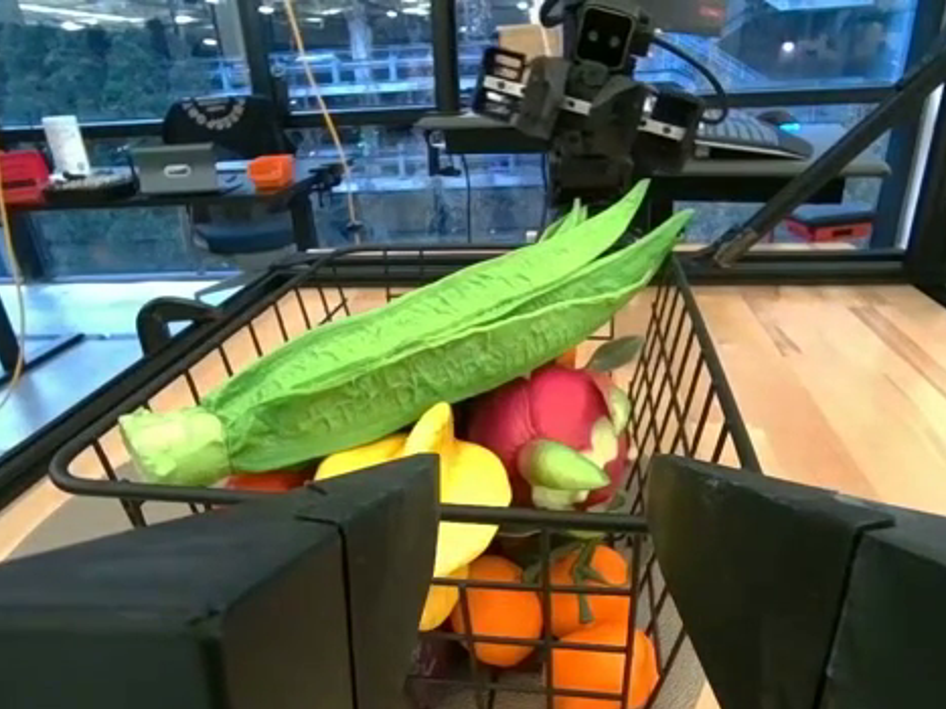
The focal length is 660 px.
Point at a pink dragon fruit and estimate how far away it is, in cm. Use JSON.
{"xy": [547, 422], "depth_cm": 31.1}
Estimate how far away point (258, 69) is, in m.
2.931
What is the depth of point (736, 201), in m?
1.026
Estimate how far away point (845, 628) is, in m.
0.063
